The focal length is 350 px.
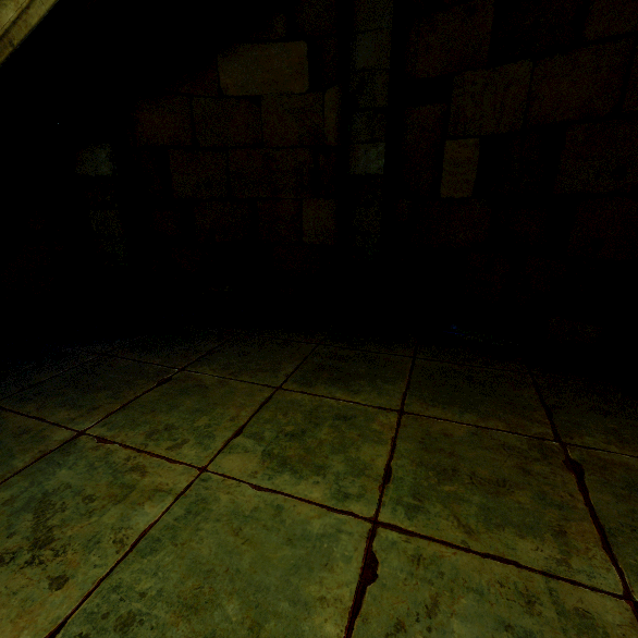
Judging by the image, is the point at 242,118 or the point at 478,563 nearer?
the point at 478,563

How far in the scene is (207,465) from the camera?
2267mm

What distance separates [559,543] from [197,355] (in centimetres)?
345

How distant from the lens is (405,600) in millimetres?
1505

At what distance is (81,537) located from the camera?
1.76m

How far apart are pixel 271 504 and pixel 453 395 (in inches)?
75.0

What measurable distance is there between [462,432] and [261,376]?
187 centimetres

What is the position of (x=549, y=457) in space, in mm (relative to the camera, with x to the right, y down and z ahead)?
(1546, 941, 2377)

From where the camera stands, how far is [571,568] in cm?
165

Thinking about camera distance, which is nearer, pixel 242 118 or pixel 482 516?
pixel 482 516

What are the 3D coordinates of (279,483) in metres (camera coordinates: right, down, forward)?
(-0.25, 1.02, 2.12)

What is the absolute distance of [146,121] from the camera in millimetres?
4376

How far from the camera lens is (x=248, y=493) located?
205 cm

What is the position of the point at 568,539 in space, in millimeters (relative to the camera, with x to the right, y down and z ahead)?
(1277, 1135, 1801)

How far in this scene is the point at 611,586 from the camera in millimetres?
1582

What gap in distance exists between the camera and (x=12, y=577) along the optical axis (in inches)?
61.3

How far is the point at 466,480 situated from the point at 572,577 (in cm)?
64

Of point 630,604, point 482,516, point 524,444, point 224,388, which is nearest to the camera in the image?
point 630,604

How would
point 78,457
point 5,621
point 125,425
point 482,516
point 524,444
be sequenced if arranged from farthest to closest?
point 125,425 → point 524,444 → point 78,457 → point 482,516 → point 5,621

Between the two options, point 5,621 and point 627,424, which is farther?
point 627,424

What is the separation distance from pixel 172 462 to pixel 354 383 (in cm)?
171

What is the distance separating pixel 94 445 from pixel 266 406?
1281mm

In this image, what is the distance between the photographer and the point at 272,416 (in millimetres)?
2803
